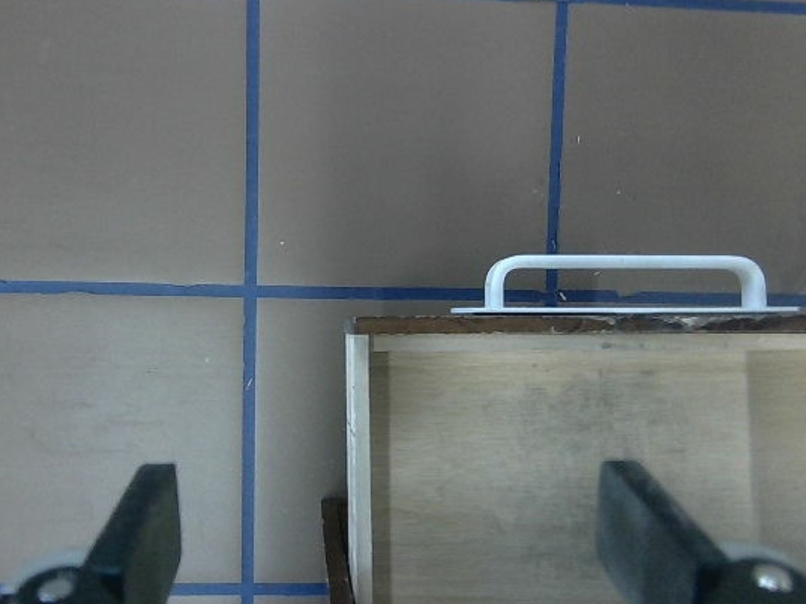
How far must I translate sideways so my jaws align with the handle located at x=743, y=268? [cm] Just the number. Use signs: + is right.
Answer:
22.1
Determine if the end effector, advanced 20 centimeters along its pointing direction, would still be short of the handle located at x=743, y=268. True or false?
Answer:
true
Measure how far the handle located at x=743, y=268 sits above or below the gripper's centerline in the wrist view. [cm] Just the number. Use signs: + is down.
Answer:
-0.5
